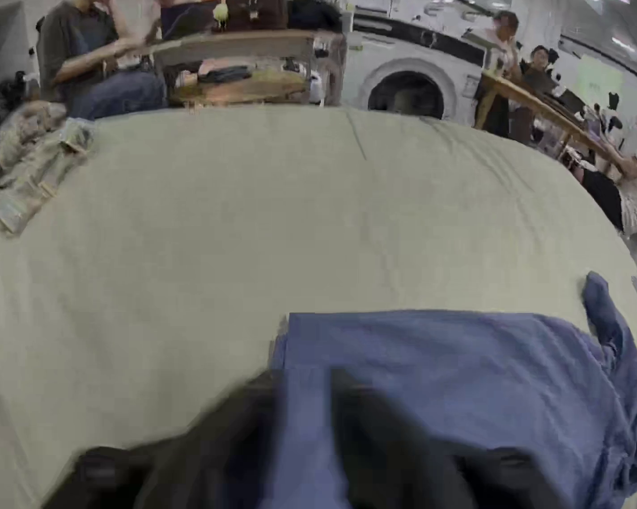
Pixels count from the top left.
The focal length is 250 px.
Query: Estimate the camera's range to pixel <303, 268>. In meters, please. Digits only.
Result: 0.236
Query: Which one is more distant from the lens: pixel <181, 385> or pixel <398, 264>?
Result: pixel <398, 264>
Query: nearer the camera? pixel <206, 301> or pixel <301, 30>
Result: pixel <206, 301>
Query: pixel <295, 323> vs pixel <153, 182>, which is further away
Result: pixel <153, 182>
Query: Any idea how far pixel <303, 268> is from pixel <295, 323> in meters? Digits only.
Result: 0.060
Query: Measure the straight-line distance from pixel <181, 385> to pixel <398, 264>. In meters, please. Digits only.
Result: 0.224
